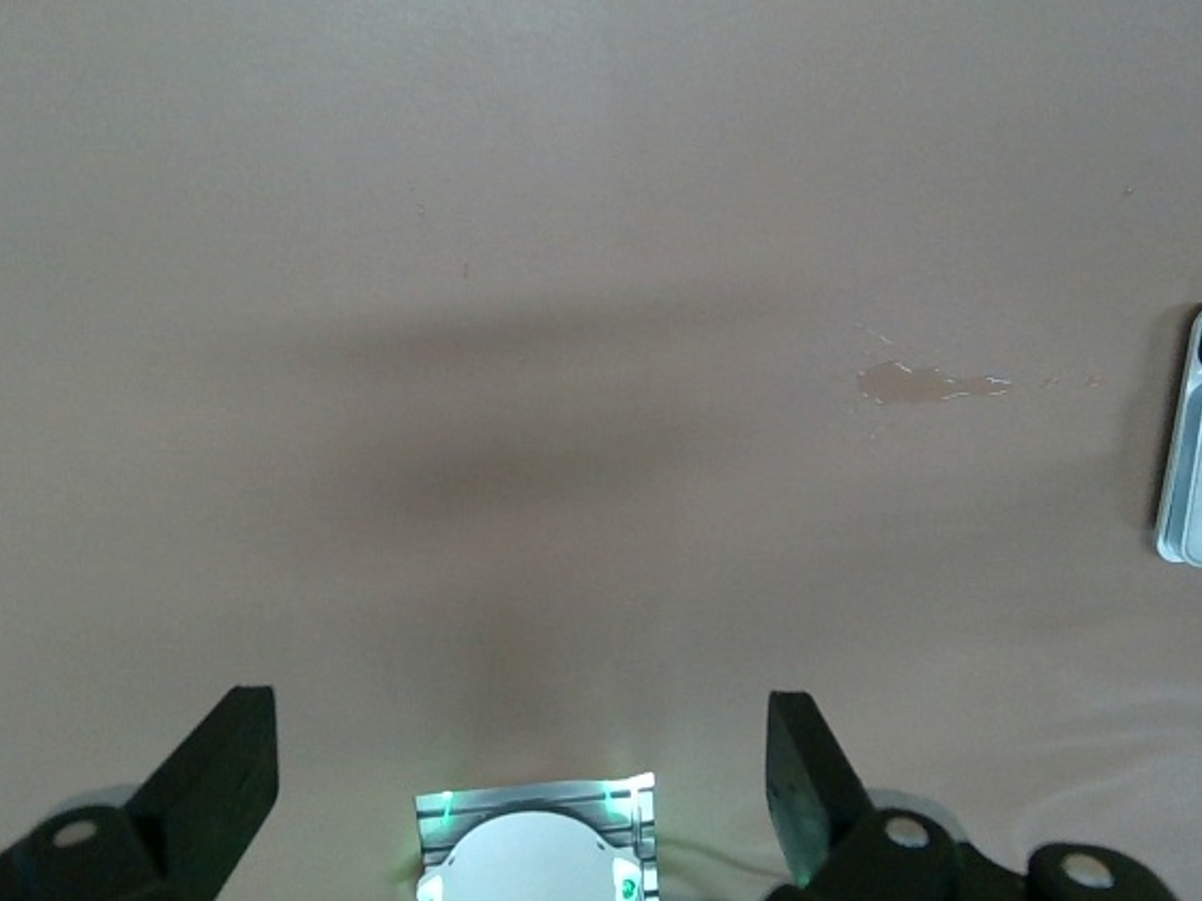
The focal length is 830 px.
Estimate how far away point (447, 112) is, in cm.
51.1
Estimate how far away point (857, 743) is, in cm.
68.7
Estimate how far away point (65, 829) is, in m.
0.103
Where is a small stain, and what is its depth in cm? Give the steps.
Pixel: (893, 385)
Edge pixels: (859, 381), (1009, 381)
Size in pixels = 1009 - 859 = 150 px
Real size ≈ 11.1 cm
Depth = focal length × real size / size in pixels = 830 × 11.1 / 150 = 61.4 cm
